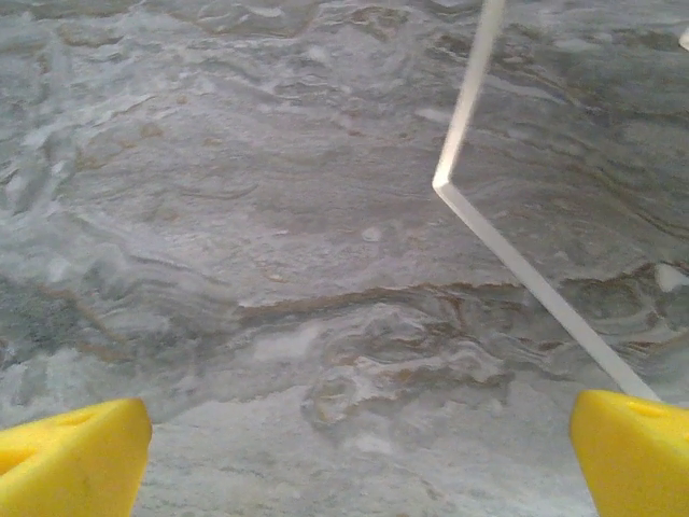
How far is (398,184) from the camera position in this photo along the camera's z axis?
27.2cm

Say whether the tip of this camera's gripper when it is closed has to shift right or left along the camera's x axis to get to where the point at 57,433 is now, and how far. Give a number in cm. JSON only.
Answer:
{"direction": "left", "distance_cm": 5.2}

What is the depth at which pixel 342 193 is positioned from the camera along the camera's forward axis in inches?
10.52

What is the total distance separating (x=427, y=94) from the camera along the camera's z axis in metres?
0.32

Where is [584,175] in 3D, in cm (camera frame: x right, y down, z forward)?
(15.9, -5.7, 28.4)

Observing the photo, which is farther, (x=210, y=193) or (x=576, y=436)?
(x=210, y=193)

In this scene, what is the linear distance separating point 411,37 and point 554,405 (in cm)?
29.6

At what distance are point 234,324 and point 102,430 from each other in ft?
0.48

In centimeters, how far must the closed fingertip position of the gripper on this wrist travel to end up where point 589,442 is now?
4.9

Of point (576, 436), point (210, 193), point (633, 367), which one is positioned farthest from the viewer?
point (210, 193)

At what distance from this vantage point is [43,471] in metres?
0.06

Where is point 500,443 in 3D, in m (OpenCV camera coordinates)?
(0.072, 0.088, 0.200)

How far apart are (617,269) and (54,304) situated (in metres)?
0.32

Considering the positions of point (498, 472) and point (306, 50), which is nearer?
point (498, 472)

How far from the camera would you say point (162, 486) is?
185mm

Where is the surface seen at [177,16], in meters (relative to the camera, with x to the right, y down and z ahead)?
(-0.144, -0.202, 0.348)

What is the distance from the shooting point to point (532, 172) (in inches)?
11.14

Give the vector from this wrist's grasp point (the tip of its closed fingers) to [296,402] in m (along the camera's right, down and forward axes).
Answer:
(-0.027, 0.035, 0.112)

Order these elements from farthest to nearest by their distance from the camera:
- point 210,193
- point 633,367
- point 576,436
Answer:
point 210,193
point 633,367
point 576,436

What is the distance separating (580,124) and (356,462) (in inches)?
10.98

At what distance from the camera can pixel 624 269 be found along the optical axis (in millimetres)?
250

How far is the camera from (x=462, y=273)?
244 millimetres

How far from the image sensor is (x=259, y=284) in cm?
23.4

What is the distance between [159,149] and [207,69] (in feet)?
0.27

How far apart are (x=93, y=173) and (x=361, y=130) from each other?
0.18 metres

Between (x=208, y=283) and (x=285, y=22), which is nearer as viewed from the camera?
(x=208, y=283)

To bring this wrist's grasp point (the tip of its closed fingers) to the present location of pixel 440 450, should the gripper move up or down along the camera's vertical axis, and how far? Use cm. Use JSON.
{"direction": "down", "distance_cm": 5.5}
